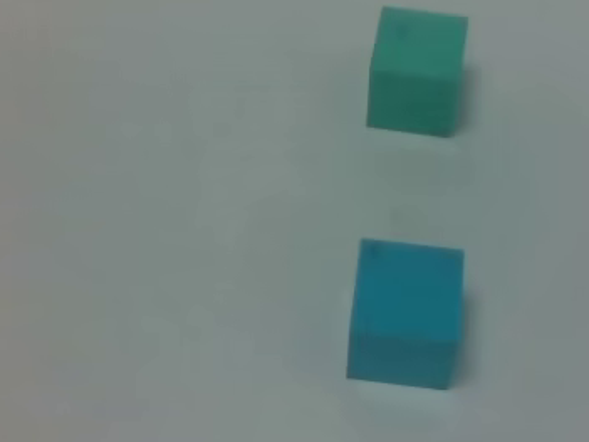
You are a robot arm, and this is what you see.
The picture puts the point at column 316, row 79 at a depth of 513 mm.
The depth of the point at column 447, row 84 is 463 mm.
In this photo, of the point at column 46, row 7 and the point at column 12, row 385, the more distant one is the point at column 46, row 7.
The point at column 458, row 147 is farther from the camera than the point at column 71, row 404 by 84 mm.
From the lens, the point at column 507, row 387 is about 409 mm away.
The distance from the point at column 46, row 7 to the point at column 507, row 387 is 310 mm.
